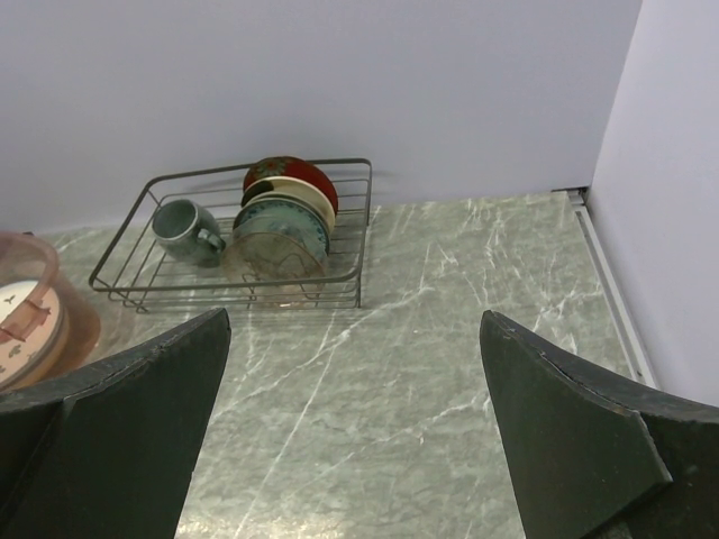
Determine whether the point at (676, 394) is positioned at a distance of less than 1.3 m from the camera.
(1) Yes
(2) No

(1)

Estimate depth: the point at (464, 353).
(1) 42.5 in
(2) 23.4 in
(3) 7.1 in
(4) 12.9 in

(2)

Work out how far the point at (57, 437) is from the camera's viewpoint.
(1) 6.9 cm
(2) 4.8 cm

(1)

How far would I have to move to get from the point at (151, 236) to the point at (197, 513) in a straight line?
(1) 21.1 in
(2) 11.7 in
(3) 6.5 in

(1)

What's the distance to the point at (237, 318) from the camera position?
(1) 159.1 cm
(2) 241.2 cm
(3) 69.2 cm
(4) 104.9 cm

(3)

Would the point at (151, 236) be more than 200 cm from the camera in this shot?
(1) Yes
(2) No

(2)

